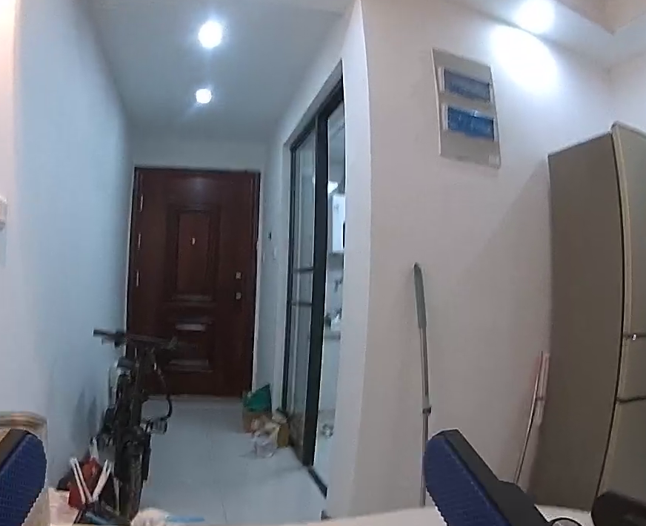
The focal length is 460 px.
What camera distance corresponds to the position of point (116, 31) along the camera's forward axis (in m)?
2.11

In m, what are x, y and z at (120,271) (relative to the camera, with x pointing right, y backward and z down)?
(-1.700, -3.578, 0.060)

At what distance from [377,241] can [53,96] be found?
1417 millimetres

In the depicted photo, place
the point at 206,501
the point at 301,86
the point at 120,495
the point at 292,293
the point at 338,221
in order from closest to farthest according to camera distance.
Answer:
the point at 120,495 → the point at 206,501 → the point at 338,221 → the point at 301,86 → the point at 292,293

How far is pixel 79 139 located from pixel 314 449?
2.26m

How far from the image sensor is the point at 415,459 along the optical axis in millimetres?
1688

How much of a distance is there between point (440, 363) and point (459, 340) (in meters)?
0.13

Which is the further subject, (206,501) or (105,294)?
(105,294)

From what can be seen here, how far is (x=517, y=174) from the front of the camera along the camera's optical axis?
1934 millimetres

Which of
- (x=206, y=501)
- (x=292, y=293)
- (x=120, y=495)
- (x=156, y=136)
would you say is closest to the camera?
(x=120, y=495)

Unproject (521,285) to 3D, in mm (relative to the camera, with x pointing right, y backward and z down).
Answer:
(895, -1900, 82)

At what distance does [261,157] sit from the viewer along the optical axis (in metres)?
4.37

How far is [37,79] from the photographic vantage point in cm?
131.5

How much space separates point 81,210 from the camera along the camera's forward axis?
84.80 inches

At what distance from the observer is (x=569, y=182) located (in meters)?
1.85

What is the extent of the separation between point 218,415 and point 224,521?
5.952 ft

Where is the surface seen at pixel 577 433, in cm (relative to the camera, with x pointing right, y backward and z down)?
(113.8, -165.4, 68.7)

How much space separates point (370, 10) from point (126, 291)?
10.653ft

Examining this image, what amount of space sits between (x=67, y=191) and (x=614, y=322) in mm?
2468

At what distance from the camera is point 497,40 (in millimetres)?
1986

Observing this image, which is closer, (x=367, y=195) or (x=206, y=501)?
(x=367, y=195)

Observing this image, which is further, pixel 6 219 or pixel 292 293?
pixel 292 293

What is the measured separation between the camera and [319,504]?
2.11 meters
